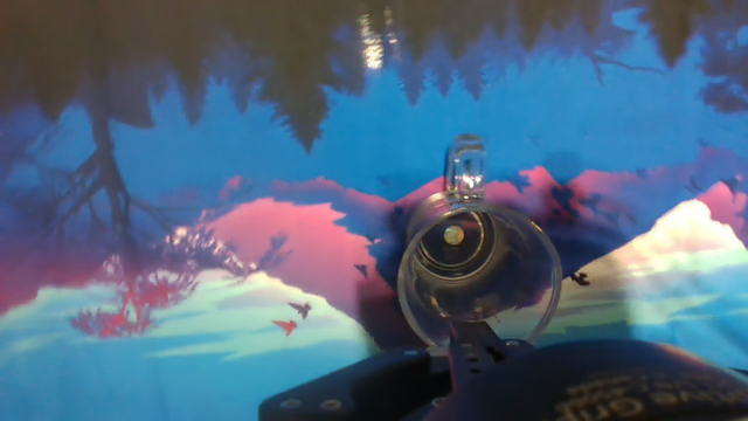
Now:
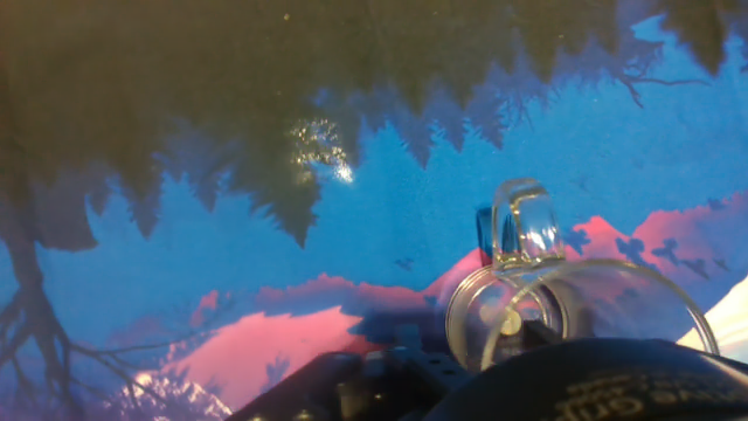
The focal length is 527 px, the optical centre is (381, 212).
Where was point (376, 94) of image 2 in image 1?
[385, 38]
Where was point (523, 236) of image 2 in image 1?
[458, 178]
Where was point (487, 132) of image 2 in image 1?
[469, 85]
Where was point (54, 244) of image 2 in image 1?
[122, 120]
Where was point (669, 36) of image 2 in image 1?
[642, 27]
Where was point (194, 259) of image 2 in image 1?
[226, 148]
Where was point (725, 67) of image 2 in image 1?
[682, 61]
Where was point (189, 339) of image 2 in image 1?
[217, 209]
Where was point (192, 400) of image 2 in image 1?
[214, 252]
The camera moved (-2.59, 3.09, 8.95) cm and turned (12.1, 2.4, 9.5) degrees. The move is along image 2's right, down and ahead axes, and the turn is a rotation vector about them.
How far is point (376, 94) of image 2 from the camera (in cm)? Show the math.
In image 1: (385, 38)
Lens distortion: small
With the camera's turn undone = (385, 38) rotated by (-12.1, -2.4, -9.5) degrees = (345, 158)
Parallax in y = 158 - 94 = 64 px
Pixels from centre = 158 - 212 = -54 px
Depth = (focal length * move down - pixels from centre * move ahead) / parallax = (527 * 3.09 - (-54) * 8.95) / 64 = (1628.43 - (-483.3)) / 64 = 2111.73 / 64 = 33.0 cm
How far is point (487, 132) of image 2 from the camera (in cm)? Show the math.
In image 1: (469, 85)
Lens distortion: small
With the camera's turn undone = (469, 85) rotated by (-12.1, -2.4, -9.5) degrees = (432, 188)
Parallax in y = 188 - 132 = 56 px
Pixels from centre = 188 - 212 = -24 px
Depth = (focal length * move down - pixels from centre * move ahead) / parallax = (527 * 3.09 - (-24) * 8.95) / 56 = (1628.43 - (-214.8)) / 56 = 1843.23 / 56 = 32.9 cm
